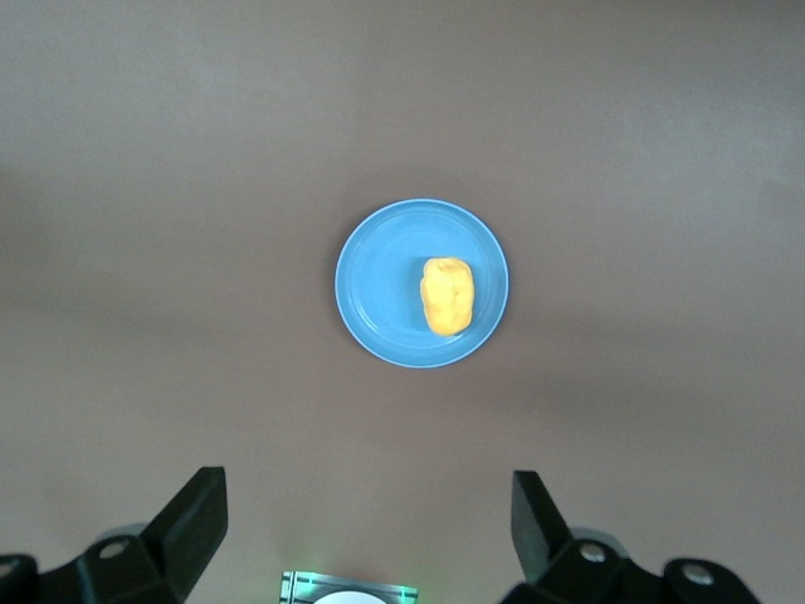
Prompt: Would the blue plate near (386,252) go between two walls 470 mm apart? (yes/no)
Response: Yes

